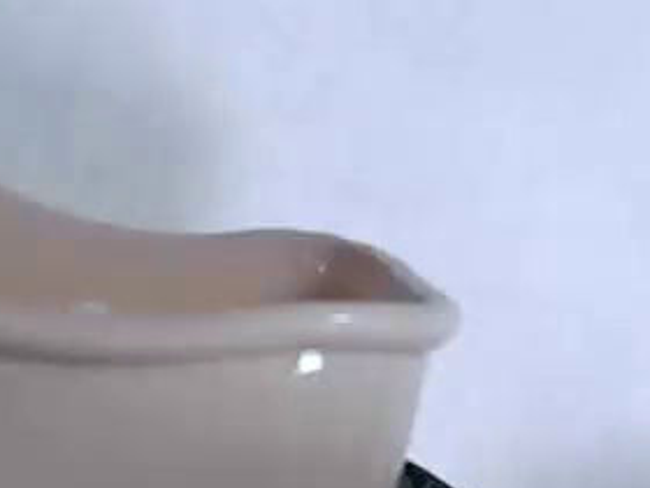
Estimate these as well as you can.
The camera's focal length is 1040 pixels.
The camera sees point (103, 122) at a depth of 0.200 meters.
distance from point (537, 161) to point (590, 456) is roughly 0.058 meters
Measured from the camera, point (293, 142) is 0.201 meters away.
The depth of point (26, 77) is 0.200 meters.
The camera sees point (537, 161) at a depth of 0.202 meters.
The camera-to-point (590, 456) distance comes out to 0.198 meters.
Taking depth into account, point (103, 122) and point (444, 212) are 0.067 meters apart.
